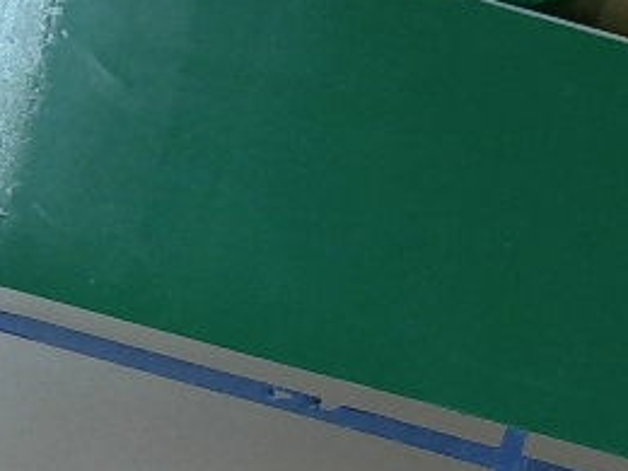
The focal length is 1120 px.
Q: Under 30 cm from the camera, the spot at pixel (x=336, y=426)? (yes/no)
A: no
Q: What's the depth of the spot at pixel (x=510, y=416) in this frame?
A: 42.3 cm
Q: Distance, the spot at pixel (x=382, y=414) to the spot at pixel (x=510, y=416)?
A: 8.8 cm
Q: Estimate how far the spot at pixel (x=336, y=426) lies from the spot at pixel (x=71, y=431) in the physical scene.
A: 12.0 cm
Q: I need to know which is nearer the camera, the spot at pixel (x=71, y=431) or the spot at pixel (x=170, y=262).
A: the spot at pixel (x=170, y=262)
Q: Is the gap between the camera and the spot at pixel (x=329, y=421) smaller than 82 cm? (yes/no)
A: yes
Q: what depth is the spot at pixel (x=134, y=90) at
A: 41.0 cm
